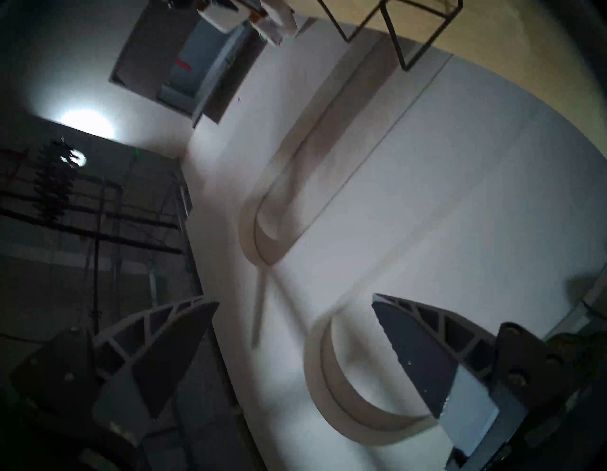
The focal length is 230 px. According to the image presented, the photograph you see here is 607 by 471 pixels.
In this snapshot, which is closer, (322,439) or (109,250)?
(322,439)

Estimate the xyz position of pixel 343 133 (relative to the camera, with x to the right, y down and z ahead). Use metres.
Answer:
(0.353, -0.773, 1.741)

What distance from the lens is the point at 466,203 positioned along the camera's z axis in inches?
43.79

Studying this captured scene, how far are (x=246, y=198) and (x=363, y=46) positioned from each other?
1602mm

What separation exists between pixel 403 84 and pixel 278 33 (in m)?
1.45

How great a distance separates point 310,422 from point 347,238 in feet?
3.86

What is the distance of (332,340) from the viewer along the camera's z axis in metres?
1.52

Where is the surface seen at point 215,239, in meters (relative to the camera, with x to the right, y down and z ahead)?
(-0.877, 0.060, 2.422)

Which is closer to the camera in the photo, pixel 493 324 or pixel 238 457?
pixel 493 324

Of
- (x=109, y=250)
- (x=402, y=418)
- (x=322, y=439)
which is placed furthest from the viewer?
(x=109, y=250)

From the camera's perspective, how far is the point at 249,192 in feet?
6.98

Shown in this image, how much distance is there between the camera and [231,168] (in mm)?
2422

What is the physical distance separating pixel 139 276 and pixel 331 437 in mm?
3630

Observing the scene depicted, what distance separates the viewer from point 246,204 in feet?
7.18

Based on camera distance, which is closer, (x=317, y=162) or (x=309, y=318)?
(x=309, y=318)

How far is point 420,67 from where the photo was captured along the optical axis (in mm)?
1383

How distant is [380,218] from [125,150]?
5294mm

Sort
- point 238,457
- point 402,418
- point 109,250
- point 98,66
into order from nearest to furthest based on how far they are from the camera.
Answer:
point 402,418 < point 238,457 < point 98,66 < point 109,250

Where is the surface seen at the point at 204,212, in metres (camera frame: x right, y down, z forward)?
(-1.110, -0.255, 2.694)

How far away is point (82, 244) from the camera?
2.19 m

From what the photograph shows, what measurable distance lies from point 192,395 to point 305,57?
10.609 feet

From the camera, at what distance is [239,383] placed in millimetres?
1807

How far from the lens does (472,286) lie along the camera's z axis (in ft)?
3.43
